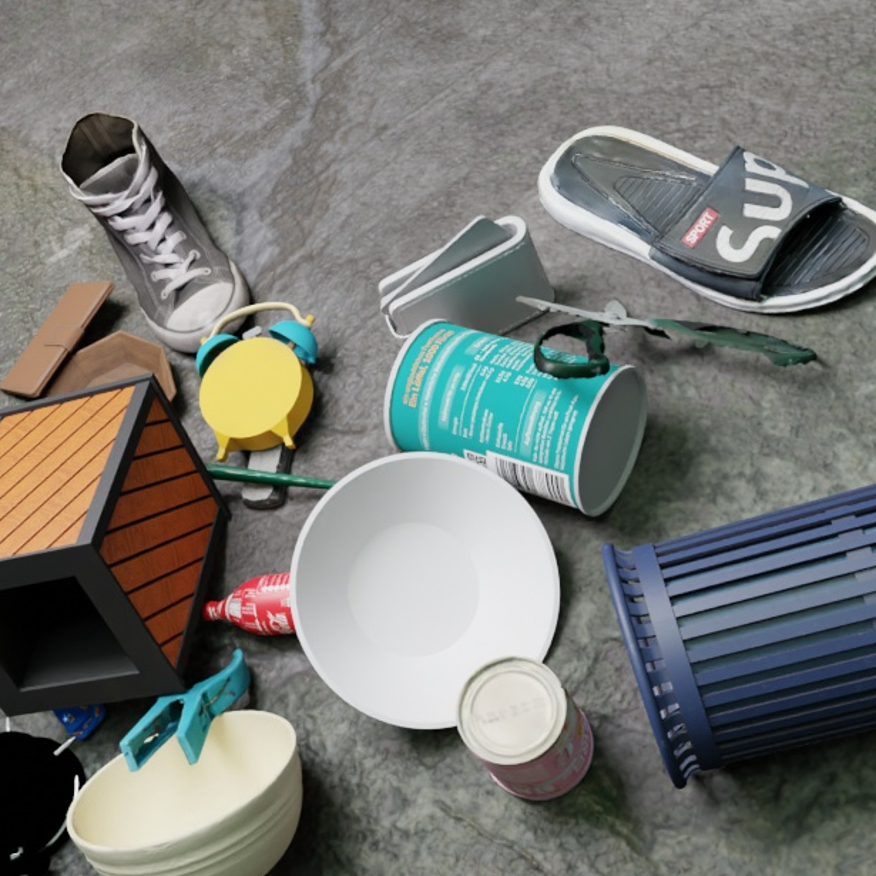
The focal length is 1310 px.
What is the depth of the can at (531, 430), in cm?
87.6
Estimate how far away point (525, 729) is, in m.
0.74
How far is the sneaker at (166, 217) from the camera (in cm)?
110.1
